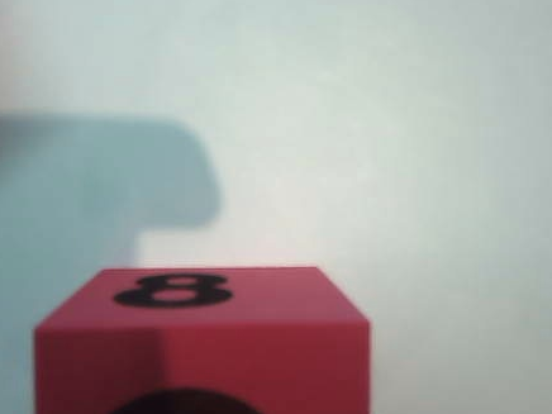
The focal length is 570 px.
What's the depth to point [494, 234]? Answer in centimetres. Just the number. 14.0
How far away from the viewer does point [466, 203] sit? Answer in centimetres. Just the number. 13.9
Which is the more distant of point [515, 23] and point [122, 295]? point [515, 23]
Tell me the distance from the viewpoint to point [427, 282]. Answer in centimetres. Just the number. 14.0
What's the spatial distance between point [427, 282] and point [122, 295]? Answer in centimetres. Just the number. 7.4
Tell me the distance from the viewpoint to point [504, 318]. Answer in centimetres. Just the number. 14.2
